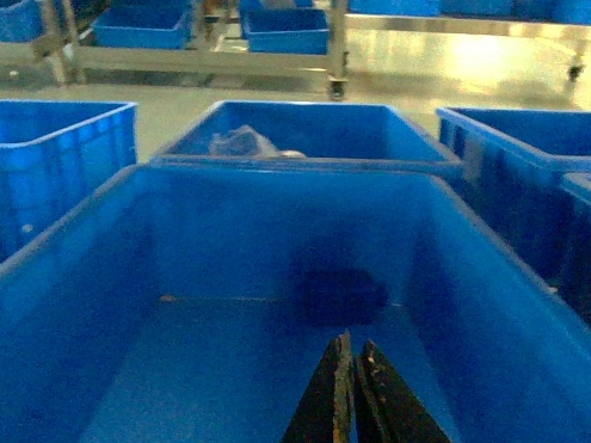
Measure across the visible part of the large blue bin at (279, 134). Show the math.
Actual span ≈ 34.7 cm
Edge pixels: (189, 129), (437, 143)
Span in the image = sqrt((437 - 189)^2 + (143 - 129)^2) = 248 px
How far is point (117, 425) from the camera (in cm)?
38.4
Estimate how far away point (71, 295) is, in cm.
34.6
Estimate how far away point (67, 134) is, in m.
0.674
